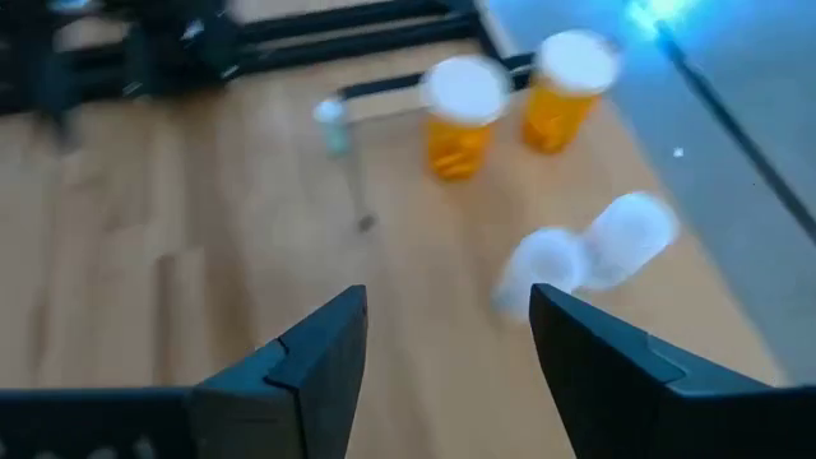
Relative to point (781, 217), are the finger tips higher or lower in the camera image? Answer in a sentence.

In the camera image, the finger tips appear lower than point (781, 217).

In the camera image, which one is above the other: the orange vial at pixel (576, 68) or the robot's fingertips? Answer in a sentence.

In the camera image, the orange vial at pixel (576, 68) is above the robot's fingertips.

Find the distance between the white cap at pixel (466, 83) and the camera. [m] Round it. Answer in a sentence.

The depth of the white cap at pixel (466, 83) is 0.22 m.

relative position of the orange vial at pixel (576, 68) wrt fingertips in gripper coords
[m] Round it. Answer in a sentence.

The displacement from the fingertips to the orange vial at pixel (576, 68) in the end-effector frame is 0.08 m right, 0.06 m up and 0.15 m forward.

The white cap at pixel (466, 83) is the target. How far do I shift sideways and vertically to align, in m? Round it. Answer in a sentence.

Aligning the claw with the white cap at pixel (466, 83) in the gripper's own frame takes 0.01 m right and 0.05 m up.

